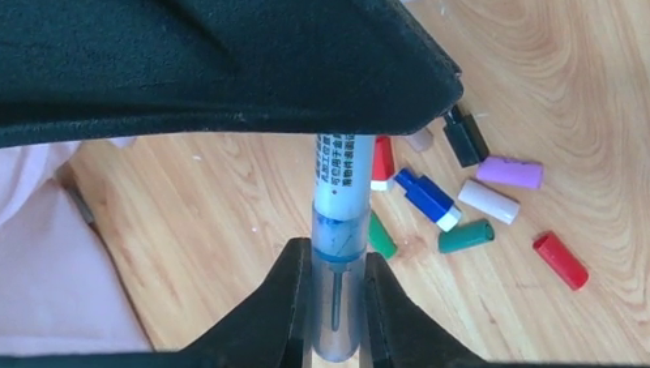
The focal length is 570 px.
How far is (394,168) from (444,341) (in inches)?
9.31

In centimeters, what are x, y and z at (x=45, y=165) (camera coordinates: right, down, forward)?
(-19.0, -1.3, 38.7)

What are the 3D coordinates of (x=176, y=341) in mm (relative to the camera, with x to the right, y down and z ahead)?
(-142, 150, 541)

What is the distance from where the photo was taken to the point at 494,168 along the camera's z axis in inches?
10.91

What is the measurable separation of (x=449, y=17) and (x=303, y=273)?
184 mm

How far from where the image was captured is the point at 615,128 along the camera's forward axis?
0.809ft

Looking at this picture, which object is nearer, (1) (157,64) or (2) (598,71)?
(1) (157,64)

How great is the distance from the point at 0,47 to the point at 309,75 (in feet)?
0.144

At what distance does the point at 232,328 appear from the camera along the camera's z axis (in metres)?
0.088

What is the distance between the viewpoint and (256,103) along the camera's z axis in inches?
3.53

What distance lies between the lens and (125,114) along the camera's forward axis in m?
0.085

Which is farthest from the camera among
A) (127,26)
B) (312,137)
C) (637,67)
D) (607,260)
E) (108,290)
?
(108,290)

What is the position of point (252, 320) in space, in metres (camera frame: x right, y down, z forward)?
(-0.012, 0.022, 0.092)

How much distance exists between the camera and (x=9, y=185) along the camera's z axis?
37.4cm

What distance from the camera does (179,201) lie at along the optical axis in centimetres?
43.5

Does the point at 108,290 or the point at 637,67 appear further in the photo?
the point at 108,290

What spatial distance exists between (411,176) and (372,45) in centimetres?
22.7

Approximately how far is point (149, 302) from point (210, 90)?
1.595 feet

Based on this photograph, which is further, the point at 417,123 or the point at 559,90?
the point at 559,90

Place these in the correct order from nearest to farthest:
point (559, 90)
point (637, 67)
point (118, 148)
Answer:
1. point (637, 67)
2. point (559, 90)
3. point (118, 148)

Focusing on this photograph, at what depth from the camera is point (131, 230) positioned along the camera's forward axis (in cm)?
48.8

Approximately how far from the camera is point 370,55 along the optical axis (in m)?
0.088

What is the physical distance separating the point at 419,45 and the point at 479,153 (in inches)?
7.78
